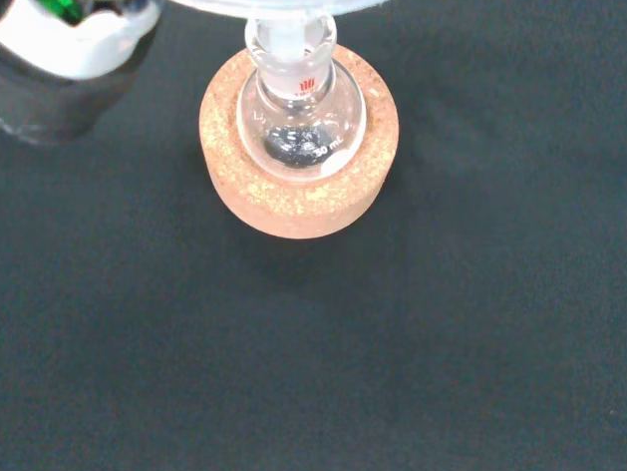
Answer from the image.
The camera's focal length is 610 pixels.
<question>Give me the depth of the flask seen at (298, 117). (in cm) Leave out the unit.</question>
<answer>21.9</answer>
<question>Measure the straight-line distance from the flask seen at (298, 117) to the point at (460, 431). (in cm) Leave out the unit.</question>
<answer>13.5</answer>
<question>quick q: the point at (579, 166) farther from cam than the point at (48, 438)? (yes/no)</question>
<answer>Yes</answer>
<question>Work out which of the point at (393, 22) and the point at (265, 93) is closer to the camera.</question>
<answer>point at (265, 93)</answer>
